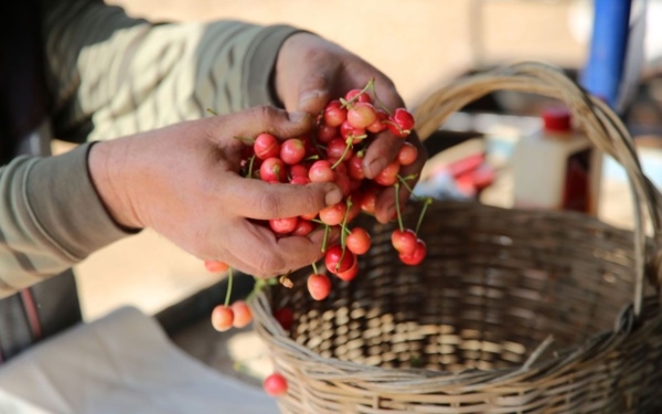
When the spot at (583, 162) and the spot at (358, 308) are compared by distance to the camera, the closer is the spot at (358, 308).
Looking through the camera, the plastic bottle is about 5.8 feet away.
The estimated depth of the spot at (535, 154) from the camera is 5.8 feet.
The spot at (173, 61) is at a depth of 5.2 feet.
